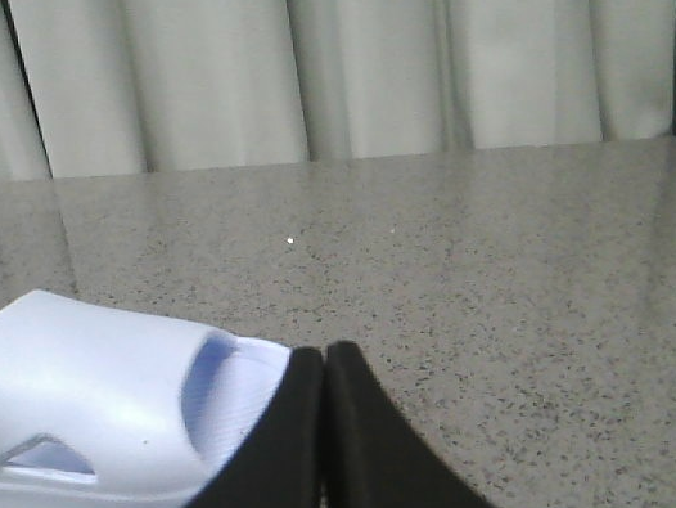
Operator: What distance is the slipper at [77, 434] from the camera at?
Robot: 20.7 cm.
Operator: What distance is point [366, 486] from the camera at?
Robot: 7.2 cm.
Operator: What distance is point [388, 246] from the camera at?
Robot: 42.8 cm.
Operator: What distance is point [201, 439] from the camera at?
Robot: 22.2 cm.
